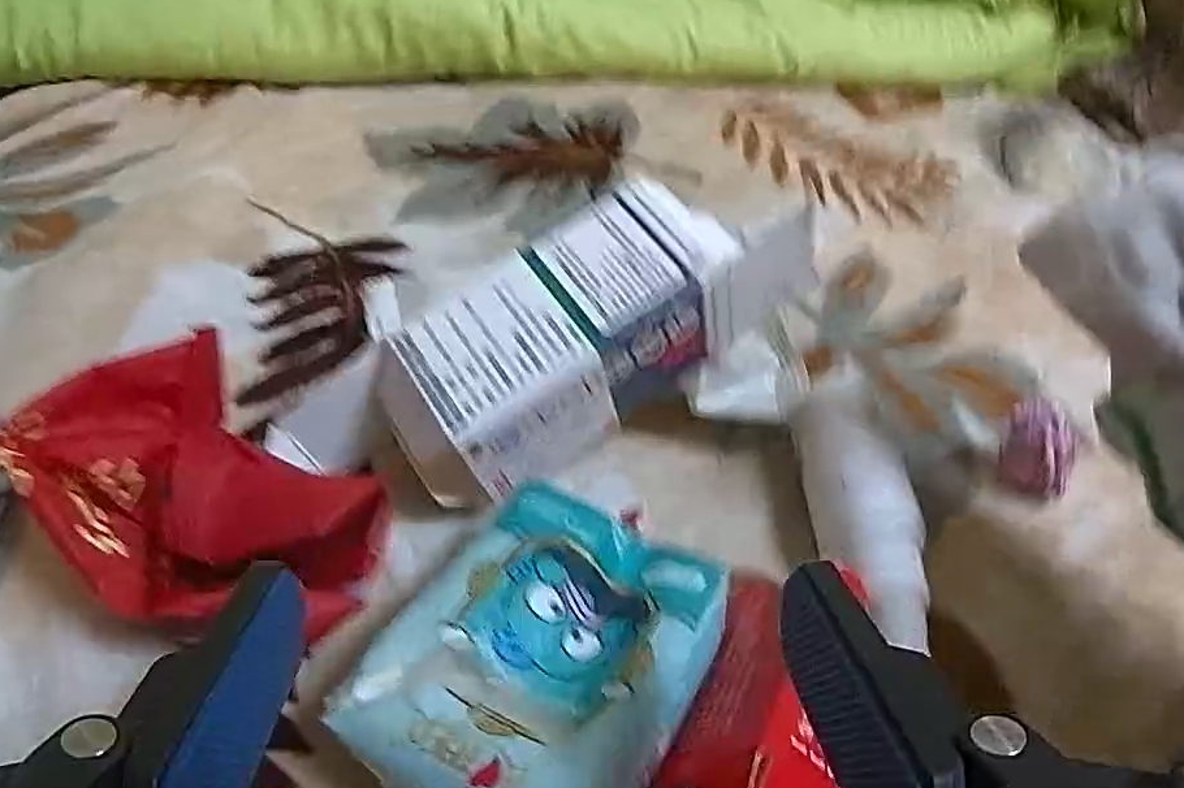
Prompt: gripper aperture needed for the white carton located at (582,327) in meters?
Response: roughly 0.048 m

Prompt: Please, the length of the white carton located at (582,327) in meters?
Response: 0.092 m end to end.

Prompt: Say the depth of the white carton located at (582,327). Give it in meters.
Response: 0.181 m, roughly.

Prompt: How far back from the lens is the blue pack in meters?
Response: Estimated at 0.135 m.

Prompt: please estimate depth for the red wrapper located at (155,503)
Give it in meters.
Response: The camera is 0.151 m from the red wrapper located at (155,503).

